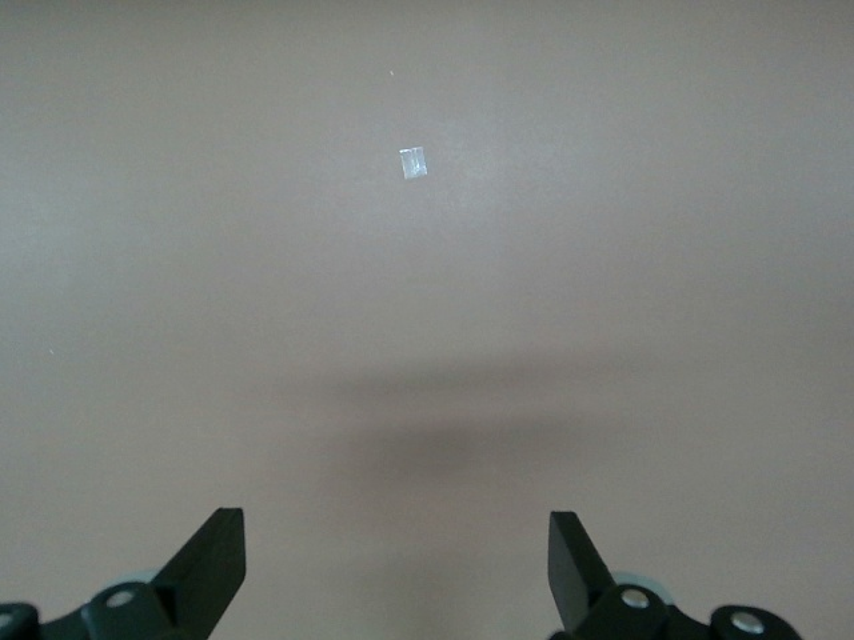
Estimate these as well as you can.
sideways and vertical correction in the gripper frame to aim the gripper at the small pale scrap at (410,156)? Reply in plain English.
In the gripper frame, pointing the fingers straight at the small pale scrap at (410,156) calls for a shift of 1.2 centimeters left and 20.6 centimeters up.
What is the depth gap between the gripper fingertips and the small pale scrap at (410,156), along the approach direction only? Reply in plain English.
Only counting the approach direction, the small pale scrap at (410,156) is forward of the fingertip plane by 39.9 centimeters.
